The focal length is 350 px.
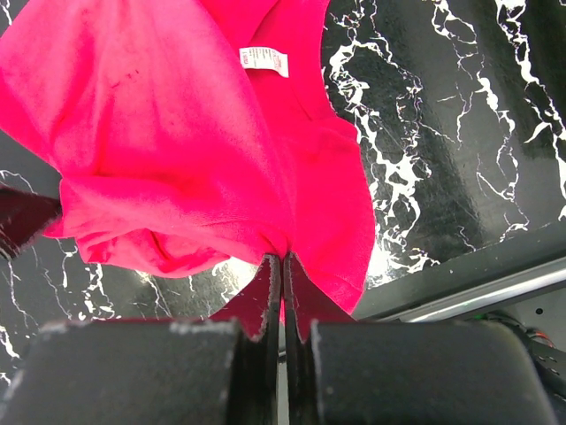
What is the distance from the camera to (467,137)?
30.2 centimetres

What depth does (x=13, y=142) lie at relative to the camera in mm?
358

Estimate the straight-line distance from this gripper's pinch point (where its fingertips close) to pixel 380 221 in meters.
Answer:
0.20

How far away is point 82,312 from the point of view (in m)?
0.38

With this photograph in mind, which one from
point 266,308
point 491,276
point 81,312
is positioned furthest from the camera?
point 81,312

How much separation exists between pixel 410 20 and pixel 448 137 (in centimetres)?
10.5

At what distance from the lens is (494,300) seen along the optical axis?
1.056 feet

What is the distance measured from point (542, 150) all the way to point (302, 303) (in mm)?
309

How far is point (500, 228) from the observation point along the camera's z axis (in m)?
0.31

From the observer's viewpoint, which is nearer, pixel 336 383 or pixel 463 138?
pixel 336 383

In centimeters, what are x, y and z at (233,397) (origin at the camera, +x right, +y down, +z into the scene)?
(-0.6, 2.1, 3.9)

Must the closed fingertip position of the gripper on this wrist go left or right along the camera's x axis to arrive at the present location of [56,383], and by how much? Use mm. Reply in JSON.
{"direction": "left", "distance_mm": 19}

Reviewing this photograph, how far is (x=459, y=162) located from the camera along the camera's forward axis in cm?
30.6

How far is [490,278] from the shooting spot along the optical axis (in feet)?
1.11

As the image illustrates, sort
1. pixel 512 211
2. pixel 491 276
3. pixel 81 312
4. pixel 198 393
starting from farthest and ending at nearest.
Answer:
pixel 81 312, pixel 491 276, pixel 512 211, pixel 198 393

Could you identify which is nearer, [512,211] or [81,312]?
[512,211]

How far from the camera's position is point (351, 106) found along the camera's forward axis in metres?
0.31

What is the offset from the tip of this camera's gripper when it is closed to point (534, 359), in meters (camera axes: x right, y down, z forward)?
(0.165, 0.074, 0.076)

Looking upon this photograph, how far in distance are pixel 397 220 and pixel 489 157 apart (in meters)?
0.10

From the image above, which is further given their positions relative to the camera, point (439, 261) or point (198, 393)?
point (439, 261)

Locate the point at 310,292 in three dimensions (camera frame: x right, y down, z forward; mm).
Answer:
(7, 22, 99)

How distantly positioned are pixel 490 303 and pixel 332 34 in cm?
28.4

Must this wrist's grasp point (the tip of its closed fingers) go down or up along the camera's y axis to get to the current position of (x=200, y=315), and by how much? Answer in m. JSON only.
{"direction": "down", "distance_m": 0.085}

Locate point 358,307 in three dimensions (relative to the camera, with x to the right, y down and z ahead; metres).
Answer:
(0.072, 0.091, 0.344)

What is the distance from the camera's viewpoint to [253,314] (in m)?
0.08

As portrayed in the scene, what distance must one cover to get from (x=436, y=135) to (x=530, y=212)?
10.9 centimetres

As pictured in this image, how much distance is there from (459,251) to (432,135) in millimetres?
109
